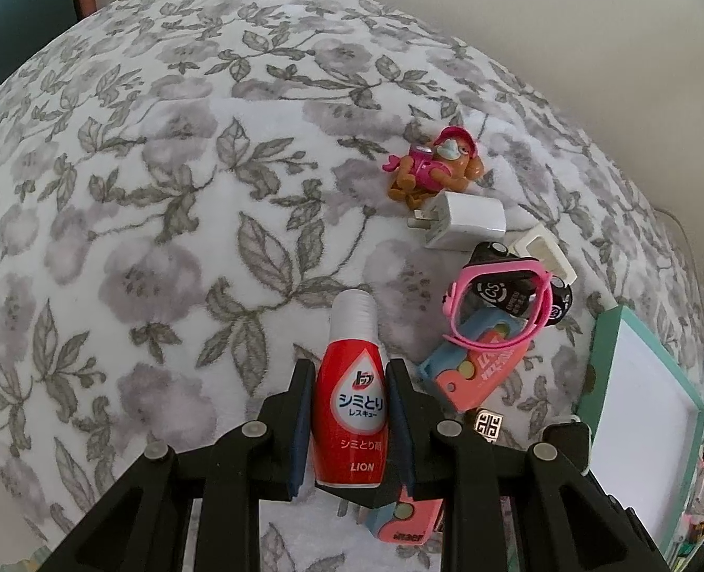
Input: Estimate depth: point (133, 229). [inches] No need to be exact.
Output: 7
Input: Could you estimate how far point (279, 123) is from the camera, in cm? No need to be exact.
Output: 22
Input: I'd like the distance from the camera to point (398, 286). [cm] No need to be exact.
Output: 20
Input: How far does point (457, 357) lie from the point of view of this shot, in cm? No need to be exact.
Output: 17
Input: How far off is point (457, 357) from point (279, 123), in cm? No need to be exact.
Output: 20
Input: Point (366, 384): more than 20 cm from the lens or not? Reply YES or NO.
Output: NO
